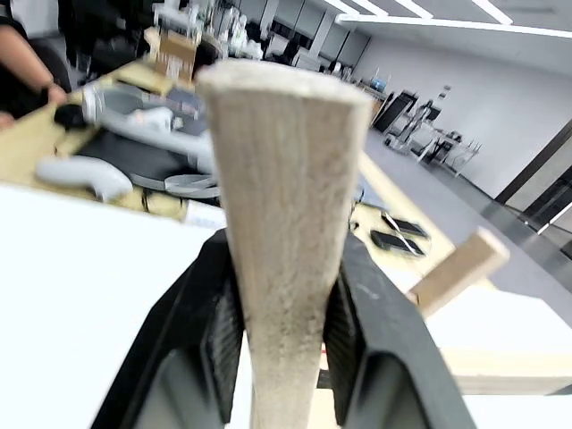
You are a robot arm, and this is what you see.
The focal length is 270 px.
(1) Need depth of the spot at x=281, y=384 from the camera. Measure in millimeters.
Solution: 89 mm.
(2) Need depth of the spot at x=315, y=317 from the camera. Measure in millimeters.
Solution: 68 mm.
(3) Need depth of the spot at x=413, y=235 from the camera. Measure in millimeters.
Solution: 823 mm.
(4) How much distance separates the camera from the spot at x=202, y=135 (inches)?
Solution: 19.7 in.
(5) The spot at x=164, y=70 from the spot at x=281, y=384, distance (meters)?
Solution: 1.279 m.
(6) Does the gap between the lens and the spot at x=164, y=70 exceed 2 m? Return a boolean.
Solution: False
